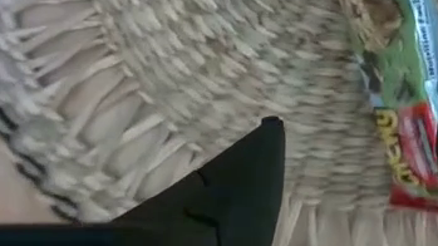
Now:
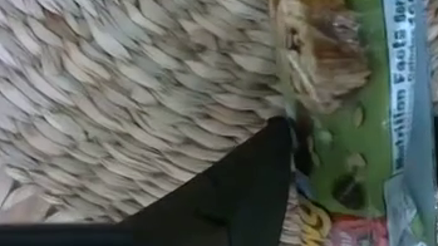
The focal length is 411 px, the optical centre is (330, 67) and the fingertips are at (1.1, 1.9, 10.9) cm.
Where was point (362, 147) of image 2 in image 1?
[406, 63]
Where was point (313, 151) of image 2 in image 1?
[379, 75]
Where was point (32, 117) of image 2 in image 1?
[203, 105]
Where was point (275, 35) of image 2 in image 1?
[345, 18]
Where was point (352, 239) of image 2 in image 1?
[411, 122]
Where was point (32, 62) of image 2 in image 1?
[199, 70]
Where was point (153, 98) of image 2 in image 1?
[277, 79]
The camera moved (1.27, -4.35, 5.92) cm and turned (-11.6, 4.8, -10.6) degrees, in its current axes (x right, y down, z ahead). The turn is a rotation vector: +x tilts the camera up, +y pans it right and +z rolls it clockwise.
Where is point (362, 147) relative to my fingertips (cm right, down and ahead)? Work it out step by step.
Same point in image 1: (406, 63)
Lens distortion: small
Corrected for the turn = (406, 63) rotated by (11.6, -4.8, 10.6) degrees = (379, -9)
Disparity in y = -9 - 147 = -156 px
Pixels from centre = -9 - 67 = -76 px
Depth = (focal length * move down - pixels from centre * move ahead) / disparity = (411 * (-4.35) - (-76) * 5.92) / (-156) = (-1787.85 - (-449.92)) / (-156) = -1337.93 / (-156) = 8.6 cm
Right of the camera = (x - centre x) * depth / focal length = (362 - 330) * 8.6 / 411 = 0.7 cm
Down from the camera = (y - centre y) * depth / focal length = (147 - 67) * 8.6 / 411 = 1.7 cm
Offset = (right, down, depth) - fingertips = (0.7, 1.7, 8.6) - (1.1, 1.9, 10.9) = (-0.4, -0.2, -2.3) cm
Between the fingers? yes
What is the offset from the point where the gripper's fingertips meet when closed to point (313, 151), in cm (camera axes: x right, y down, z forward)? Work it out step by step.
Same point in image 1: (379, 75)
Lens distortion: small
Corrected for the turn = (379, 75) rotated by (11.6, -4.8, 10.6) degrees = (350, -3)
Disparity in y = -3 - 151 = -154 px
Pixels from centre = -3 - 67 = -70 px
Depth = (focal length * move down - pixels from centre * move ahead) / disparity = (411 * (-4.35) - (-70) * 5.92) / (-154) = (-1787.85 - (-414.4)) / (-154) = -1373.45 / (-154) = 8.9 cm
Right of the camera = (x - centre x) * depth / focal length = (313 - 330) * 8.9 / 411 = -0.4 cm
Down from the camera = (y - centre y) * depth / focal length = (151 - 67) * 8.9 / 411 = 1.8 cm
Offset = (right, down, depth) - fingertips = (-0.4, 1.8, 8.9) - (1.1, 1.9, 10.9) = (-1.5, -0.1, -2.0) cm
Between the fingers? yes
